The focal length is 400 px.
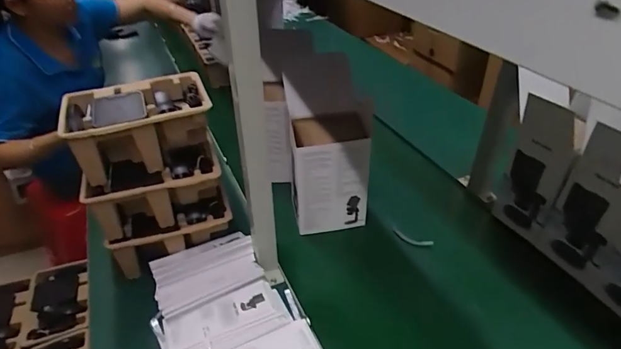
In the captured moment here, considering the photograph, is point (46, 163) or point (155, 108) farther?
point (46, 163)

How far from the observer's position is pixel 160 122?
24.93 inches

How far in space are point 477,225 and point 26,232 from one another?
1764mm

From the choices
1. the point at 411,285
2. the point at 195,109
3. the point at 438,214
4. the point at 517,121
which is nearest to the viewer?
the point at 195,109

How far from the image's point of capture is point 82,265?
104.9 cm

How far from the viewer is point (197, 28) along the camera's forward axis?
4.327 ft

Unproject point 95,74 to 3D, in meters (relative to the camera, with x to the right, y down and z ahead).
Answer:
(-0.680, -0.318, 1.269)

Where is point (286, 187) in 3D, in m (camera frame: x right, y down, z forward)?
(-0.061, 0.033, 1.017)

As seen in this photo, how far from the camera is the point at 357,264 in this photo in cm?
94.2

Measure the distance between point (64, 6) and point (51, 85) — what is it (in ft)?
0.661

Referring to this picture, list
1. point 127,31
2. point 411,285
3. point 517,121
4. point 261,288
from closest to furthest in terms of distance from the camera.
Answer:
point 261,288, point 517,121, point 411,285, point 127,31

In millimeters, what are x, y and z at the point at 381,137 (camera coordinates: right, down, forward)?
(220, -115, 1235)

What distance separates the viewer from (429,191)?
1.080 metres

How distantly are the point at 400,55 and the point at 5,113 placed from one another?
1.998m

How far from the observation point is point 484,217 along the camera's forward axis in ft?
3.163

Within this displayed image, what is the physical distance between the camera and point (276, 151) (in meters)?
0.949

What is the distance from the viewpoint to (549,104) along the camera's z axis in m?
0.708

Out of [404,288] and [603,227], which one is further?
[404,288]

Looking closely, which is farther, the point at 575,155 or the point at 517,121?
the point at 517,121

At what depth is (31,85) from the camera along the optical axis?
101.8cm

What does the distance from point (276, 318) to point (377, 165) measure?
0.635 meters

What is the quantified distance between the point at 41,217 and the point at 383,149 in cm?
144.1

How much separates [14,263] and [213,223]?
1502 mm
